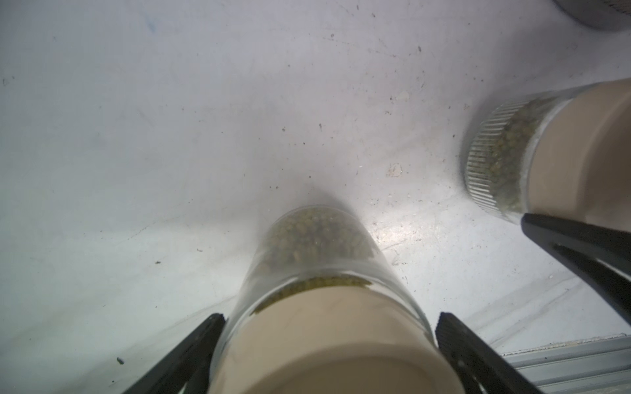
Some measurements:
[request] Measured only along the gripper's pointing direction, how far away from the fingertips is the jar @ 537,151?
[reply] approx. 49 mm
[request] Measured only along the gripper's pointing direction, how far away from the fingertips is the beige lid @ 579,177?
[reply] approx. 29 mm
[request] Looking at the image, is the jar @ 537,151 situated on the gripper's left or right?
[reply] right
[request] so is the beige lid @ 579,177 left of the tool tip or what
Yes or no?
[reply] no
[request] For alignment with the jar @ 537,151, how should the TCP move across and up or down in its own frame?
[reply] right 107 mm; up 57 mm
